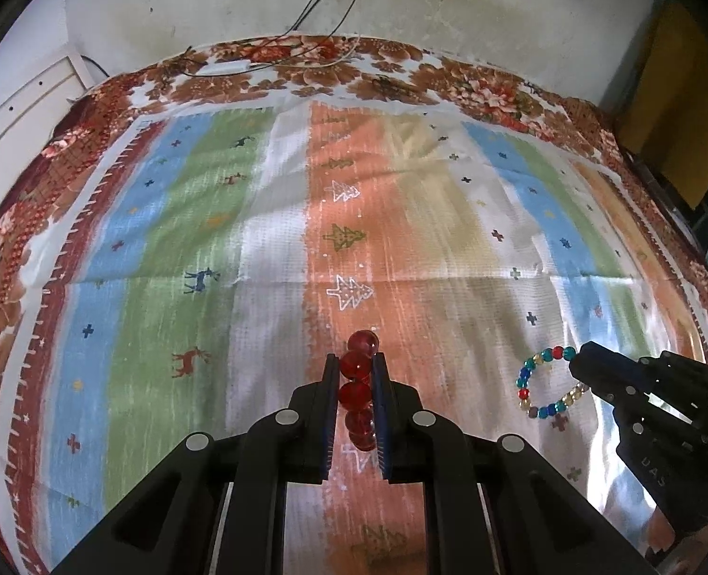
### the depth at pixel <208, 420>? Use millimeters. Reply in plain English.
The depth of pixel <208, 420> is 183 mm.

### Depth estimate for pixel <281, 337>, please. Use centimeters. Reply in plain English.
Measured from the camera, pixel <281, 337> is 23.2 cm away.

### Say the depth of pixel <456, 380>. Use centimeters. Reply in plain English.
Pixel <456, 380> has a depth from the camera of 22.9 cm.

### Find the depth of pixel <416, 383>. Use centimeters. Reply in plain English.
Pixel <416, 383> is at a depth of 22.4 cm.

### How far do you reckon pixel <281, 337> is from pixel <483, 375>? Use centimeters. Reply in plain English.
The real-world distance between pixel <281, 337> and pixel <483, 375> is approximately 18.0 cm.

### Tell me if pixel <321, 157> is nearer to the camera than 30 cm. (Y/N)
N.

